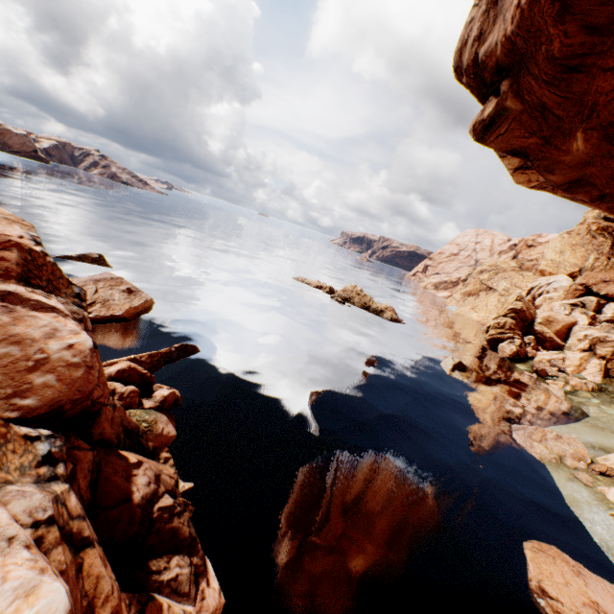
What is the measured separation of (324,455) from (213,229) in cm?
7210

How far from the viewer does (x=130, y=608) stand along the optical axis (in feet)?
16.3

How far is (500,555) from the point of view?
34.6ft

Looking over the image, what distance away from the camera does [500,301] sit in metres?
65.8

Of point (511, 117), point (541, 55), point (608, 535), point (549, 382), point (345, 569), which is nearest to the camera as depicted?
point (345, 569)

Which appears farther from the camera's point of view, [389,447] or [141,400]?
[389,447]

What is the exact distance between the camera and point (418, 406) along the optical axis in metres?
19.5

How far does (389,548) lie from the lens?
956 cm

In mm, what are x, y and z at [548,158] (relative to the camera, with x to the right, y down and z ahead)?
(14896, -9151, 18953)

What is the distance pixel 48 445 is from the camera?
176 inches

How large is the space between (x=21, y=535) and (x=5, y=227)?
21.0 feet

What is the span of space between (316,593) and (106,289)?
17.2 m

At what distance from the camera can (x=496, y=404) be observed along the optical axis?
2392 cm

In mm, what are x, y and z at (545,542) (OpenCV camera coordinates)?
(9155, 9044, 11789)

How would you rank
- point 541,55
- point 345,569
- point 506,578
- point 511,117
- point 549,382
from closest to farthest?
1. point 345,569
2. point 506,578
3. point 541,55
4. point 511,117
5. point 549,382

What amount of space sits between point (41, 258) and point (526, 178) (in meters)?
30.2

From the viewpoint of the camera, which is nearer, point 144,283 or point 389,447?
point 389,447

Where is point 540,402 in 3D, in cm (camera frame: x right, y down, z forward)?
(2108, 861, 2770)

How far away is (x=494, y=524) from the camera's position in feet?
38.9

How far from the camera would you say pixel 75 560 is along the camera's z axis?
388 cm

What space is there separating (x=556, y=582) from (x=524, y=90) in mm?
22168

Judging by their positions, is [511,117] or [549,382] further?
[549,382]

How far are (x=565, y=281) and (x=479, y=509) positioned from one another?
57.6 meters
